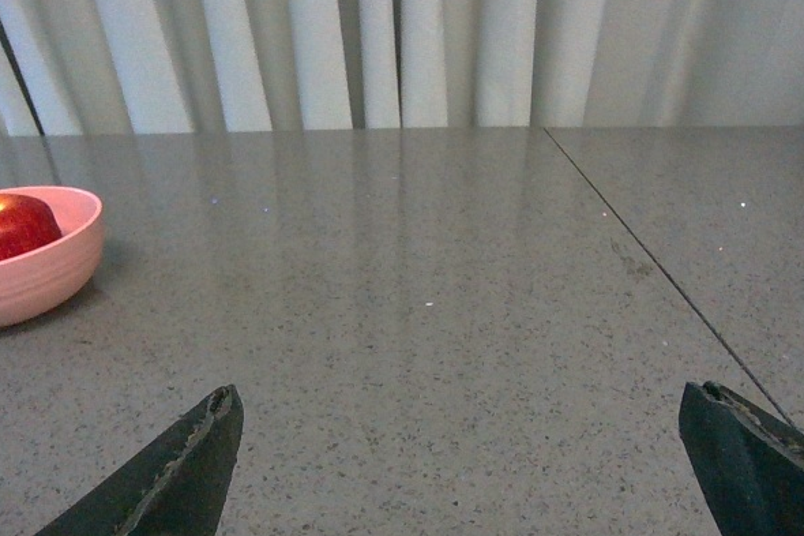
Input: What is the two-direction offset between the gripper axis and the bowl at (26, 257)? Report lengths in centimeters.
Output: left 22.0, down 7.4
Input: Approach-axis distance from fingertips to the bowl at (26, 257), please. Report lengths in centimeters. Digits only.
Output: 19.1
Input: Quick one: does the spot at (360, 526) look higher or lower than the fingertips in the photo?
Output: lower
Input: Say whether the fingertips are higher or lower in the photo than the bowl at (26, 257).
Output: lower
